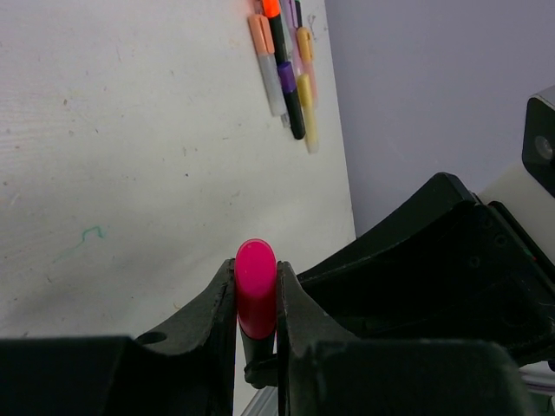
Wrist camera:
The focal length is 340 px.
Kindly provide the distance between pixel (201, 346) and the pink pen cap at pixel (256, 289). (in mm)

54

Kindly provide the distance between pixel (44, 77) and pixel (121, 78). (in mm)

53

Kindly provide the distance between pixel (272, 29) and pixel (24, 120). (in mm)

313

